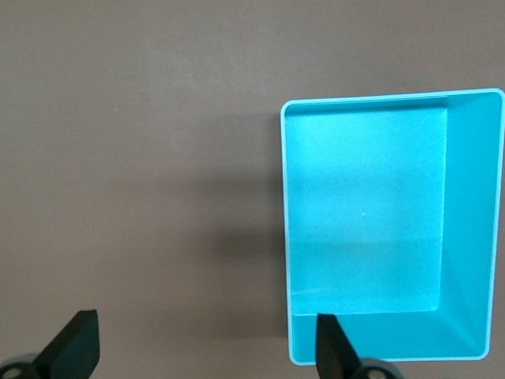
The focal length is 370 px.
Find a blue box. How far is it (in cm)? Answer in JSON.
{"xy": [472, 234], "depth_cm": 45.9}
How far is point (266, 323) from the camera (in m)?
0.55
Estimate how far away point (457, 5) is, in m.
0.47
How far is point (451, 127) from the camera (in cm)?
48.9
